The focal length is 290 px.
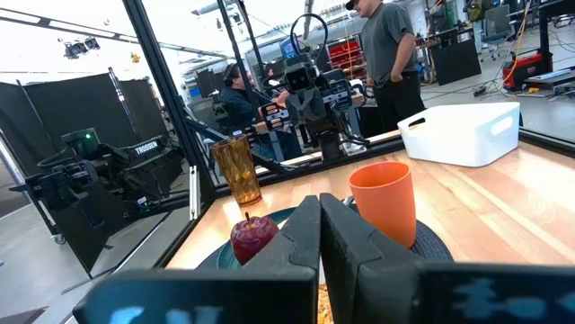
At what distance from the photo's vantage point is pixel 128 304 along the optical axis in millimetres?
35

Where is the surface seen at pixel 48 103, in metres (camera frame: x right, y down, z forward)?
(-2.273, -0.557, 2.771)

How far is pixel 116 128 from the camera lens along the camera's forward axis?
3.35 m

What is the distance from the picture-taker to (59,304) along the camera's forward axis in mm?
2232

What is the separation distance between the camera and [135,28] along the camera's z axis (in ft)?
2.33

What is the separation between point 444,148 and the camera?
56.9cm

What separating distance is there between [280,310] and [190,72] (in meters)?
5.16

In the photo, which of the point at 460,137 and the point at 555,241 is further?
the point at 460,137

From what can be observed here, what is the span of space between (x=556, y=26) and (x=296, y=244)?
554.8 centimetres

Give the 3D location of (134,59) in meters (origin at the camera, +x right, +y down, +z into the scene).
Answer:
(-2.233, -1.488, 4.262)

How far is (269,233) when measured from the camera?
0.38 m

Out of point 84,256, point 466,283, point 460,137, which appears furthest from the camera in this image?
point 84,256

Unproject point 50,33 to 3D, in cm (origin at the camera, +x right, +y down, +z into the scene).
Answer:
(-291.6, -157.6, 358.4)

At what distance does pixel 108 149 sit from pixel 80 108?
2.83 m

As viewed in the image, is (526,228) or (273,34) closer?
(526,228)

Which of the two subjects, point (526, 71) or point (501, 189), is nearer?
point (501, 189)

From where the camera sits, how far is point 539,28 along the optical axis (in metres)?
3.74

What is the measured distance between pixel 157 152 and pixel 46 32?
12.705 ft

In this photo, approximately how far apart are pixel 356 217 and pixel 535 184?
0.49 meters

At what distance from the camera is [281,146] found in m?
2.34

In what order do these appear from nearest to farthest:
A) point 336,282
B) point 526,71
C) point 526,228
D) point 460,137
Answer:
point 336,282, point 526,228, point 460,137, point 526,71

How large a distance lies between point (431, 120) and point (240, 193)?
19.33 inches

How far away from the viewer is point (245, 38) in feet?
11.80
